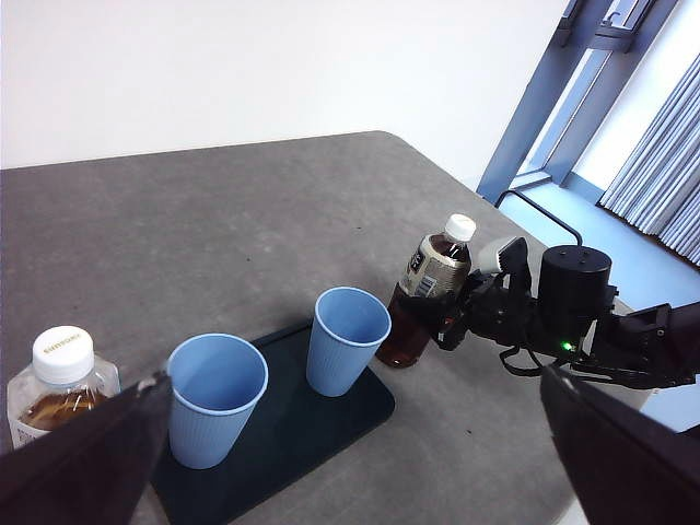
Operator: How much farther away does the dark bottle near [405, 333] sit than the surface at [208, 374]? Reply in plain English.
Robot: The extra depth of the dark bottle near [405, 333] over the surface at [208, 374] is 5.7 in.
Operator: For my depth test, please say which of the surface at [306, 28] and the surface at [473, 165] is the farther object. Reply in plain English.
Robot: Depth comparison of the surface at [306, 28] and the surface at [473, 165]: the farther is the surface at [473, 165].
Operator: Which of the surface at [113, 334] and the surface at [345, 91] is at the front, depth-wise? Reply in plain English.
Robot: Of the surface at [113, 334] and the surface at [345, 91], nearest the camera position is the surface at [113, 334].
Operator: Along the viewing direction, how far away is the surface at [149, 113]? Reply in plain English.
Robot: In camera coordinates, the surface at [149, 113] has a depth of 31.3 in.
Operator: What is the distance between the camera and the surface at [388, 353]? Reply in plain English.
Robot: In this image, the depth of the surface at [388, 353] is roughly 24.7 in.
